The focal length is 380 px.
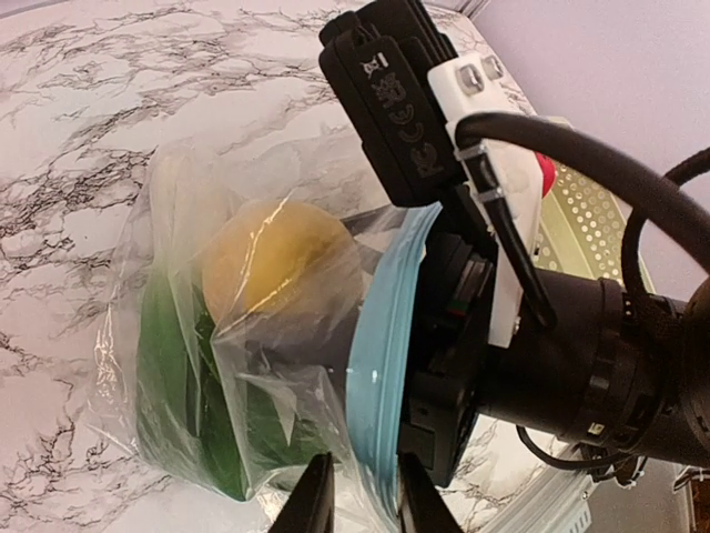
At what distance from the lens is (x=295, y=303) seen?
0.449ft

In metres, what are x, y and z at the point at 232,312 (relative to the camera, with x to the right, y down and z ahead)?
(-0.051, 0.015, 0.143)

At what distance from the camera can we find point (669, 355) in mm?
81

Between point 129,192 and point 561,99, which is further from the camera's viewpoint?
point 561,99

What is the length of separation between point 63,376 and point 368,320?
24.2cm

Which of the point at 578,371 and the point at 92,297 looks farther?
the point at 92,297

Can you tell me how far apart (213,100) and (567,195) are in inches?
18.45

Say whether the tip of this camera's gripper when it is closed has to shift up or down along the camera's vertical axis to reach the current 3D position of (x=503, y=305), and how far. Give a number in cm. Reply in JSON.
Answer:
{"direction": "up", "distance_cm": 4.5}

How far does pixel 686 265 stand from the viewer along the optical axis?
0.443 m

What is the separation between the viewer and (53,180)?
230 millimetres

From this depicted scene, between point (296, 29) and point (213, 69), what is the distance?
13.6 cm

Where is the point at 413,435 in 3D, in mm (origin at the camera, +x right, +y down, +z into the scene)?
(14, 45, 97)

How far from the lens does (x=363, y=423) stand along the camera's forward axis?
0.083 meters

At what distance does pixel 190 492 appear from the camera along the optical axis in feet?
0.683

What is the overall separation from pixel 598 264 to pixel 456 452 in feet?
1.581

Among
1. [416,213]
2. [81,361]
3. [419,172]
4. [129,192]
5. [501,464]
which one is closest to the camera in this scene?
[419,172]

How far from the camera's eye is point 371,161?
0.090 meters

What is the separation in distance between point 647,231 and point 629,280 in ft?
1.847

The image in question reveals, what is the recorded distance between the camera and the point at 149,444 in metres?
0.185

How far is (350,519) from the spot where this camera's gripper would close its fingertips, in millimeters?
197

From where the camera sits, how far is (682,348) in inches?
3.04

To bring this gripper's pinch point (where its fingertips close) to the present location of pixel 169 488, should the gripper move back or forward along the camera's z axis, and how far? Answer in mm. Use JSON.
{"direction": "forward", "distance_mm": 110}

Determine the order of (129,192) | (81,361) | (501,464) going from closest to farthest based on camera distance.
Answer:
1. (81,361)
2. (129,192)
3. (501,464)

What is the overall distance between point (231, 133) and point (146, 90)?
0.331 feet

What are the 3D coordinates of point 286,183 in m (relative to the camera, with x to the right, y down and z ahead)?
(-0.066, -0.079, 0.318)

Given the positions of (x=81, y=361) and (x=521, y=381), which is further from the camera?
(x=81, y=361)

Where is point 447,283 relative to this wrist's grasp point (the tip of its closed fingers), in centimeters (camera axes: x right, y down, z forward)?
(2.4, -5.0, 1.4)
